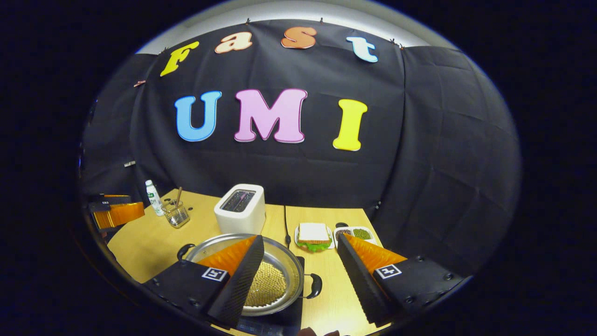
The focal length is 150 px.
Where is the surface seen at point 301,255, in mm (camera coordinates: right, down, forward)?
(9, 314, 423)

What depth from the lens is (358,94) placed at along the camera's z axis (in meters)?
0.668

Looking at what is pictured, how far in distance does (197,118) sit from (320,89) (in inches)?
26.62

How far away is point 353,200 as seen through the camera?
912 mm

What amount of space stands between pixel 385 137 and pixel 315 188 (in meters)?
0.547

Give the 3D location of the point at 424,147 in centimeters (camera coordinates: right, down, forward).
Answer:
(72.6, -15.5, 63.8)

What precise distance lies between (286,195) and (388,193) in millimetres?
684

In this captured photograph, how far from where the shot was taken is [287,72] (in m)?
0.600

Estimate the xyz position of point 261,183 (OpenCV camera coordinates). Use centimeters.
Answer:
(-20.6, 7.7, 81.4)

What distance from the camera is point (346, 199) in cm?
90.4

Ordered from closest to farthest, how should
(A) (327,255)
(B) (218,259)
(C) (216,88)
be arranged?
(B) (218,259) → (A) (327,255) → (C) (216,88)

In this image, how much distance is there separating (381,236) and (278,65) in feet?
4.602

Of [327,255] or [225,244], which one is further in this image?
[327,255]

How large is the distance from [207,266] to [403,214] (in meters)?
1.046

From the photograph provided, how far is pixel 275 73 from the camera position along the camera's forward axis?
0.598 metres

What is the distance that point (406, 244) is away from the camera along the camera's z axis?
0.698 m

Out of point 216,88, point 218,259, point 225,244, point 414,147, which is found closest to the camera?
point 218,259

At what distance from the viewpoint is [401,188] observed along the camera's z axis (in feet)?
2.616

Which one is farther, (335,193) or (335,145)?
(335,193)

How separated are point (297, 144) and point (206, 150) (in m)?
0.502

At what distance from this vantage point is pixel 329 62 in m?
0.589

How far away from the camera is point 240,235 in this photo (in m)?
0.372

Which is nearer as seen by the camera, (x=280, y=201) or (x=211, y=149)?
(x=211, y=149)
